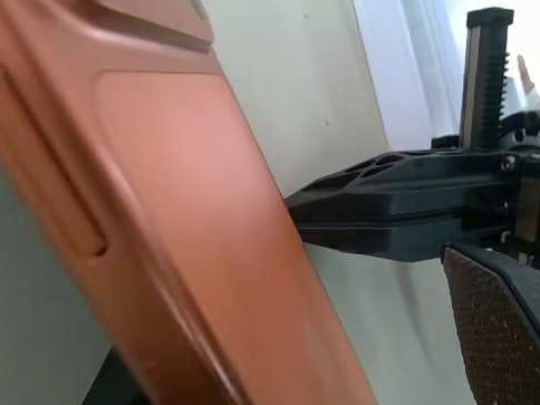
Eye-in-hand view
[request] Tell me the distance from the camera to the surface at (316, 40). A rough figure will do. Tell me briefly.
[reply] It's about 181 millimetres away.
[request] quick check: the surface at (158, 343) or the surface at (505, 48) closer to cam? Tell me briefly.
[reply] The surface at (158, 343) is closer.
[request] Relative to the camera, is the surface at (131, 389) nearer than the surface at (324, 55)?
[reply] yes
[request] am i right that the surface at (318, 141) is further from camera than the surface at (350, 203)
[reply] yes
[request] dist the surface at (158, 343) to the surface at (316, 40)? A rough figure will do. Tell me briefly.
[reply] My estimate is 151 millimetres.
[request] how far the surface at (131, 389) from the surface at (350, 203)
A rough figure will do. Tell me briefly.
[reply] Estimated: 75 millimetres.
